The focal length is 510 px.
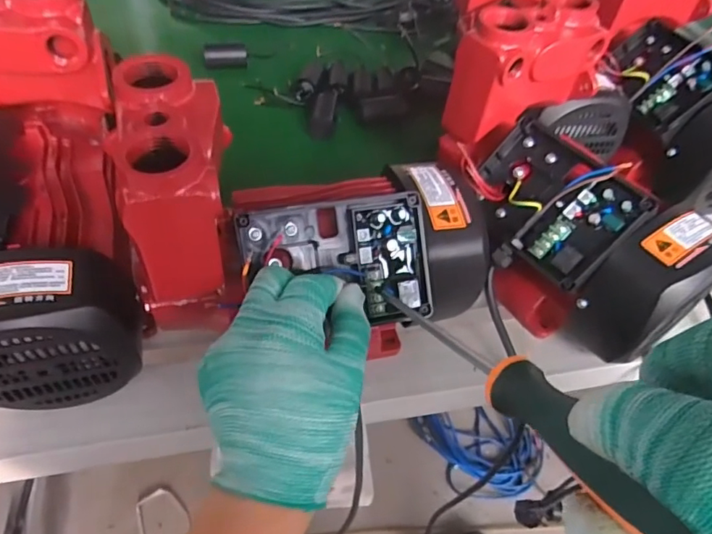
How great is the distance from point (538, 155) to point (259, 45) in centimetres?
49.3

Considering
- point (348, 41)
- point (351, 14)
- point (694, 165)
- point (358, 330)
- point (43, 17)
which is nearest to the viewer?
point (358, 330)

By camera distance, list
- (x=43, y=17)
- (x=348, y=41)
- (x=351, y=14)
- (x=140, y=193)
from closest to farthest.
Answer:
(x=140, y=193) → (x=43, y=17) → (x=348, y=41) → (x=351, y=14)

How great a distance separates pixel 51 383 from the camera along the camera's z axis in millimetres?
331

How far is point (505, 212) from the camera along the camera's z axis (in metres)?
0.428

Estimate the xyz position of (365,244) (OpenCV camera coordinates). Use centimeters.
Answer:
(0.6, -1.4, 34.3)

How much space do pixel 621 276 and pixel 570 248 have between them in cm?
4.1

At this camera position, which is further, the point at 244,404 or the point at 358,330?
the point at 358,330

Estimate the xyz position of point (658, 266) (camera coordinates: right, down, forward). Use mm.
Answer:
(209, 1, 361)

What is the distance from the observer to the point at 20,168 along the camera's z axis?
0.357 metres

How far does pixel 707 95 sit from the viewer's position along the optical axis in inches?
20.54

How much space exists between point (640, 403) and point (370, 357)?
0.991 feet

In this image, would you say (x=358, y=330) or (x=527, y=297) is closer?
(x=358, y=330)

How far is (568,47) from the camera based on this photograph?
426mm

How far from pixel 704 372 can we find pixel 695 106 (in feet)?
1.679

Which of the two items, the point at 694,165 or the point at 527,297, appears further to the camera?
the point at 694,165

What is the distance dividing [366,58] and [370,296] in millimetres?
441

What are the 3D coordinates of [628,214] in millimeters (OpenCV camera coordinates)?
(192, -36, 371)

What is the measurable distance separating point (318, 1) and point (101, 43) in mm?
530

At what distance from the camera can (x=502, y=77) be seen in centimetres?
38.1

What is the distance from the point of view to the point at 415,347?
0.428 meters

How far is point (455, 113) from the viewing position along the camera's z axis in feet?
1.413

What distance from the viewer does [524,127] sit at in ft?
1.395
